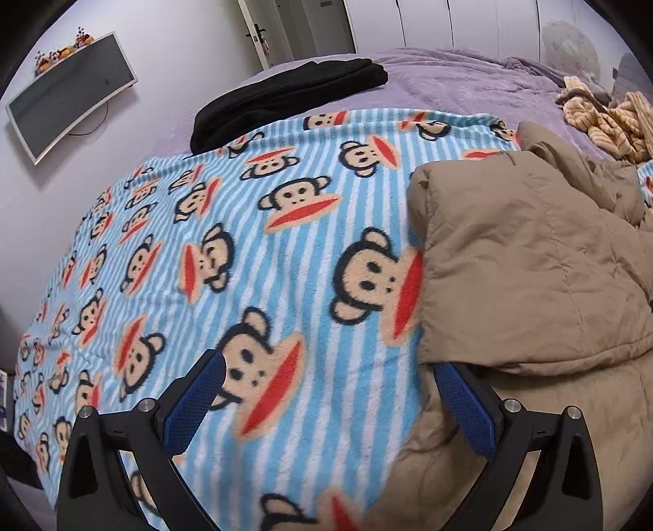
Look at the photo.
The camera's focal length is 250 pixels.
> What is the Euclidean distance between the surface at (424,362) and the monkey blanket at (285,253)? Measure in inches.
5 in
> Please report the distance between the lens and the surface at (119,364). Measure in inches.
7 in
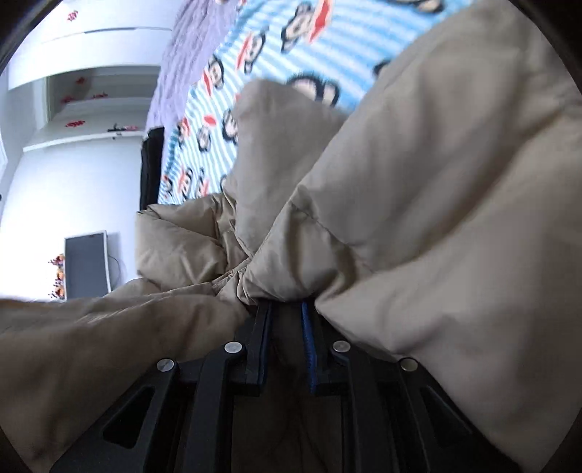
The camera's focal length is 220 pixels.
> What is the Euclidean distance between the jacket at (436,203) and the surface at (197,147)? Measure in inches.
14 in
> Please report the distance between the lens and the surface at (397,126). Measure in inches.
3 in
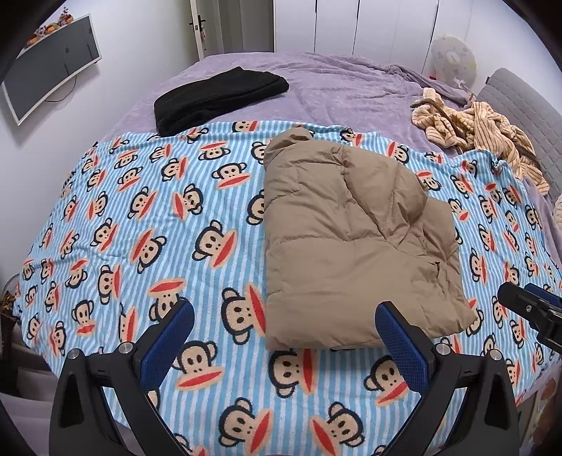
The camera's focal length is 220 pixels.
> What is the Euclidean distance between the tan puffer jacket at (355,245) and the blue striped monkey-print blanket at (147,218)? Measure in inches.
15 in
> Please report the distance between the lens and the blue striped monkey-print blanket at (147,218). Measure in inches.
15 in
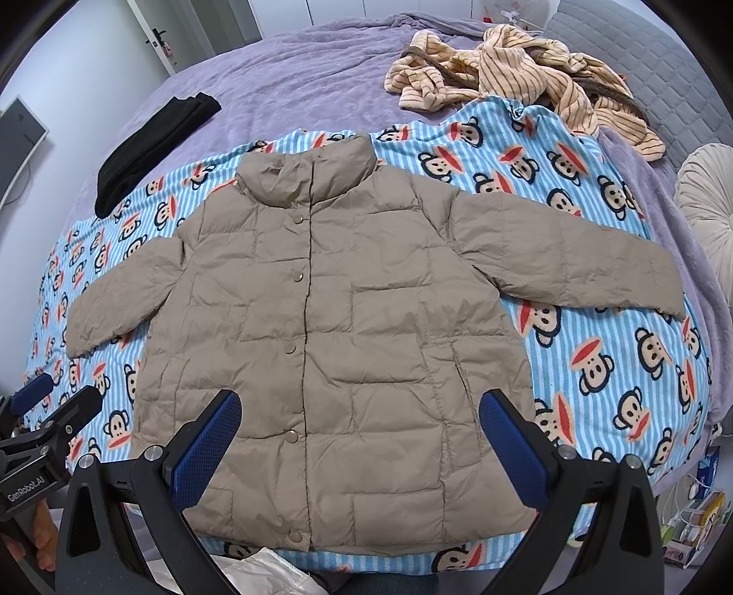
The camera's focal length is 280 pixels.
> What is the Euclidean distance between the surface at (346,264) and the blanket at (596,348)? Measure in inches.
15 in
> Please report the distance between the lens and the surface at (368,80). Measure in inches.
22 in
